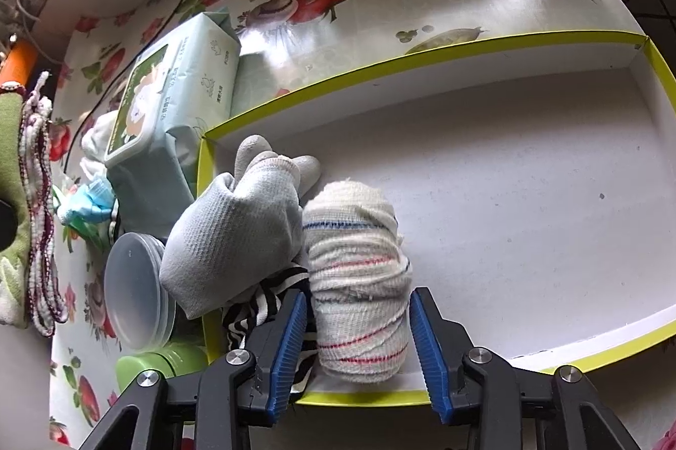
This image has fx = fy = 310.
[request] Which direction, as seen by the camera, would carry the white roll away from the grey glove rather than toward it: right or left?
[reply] right
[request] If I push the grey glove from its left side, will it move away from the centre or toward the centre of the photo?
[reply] toward the centre
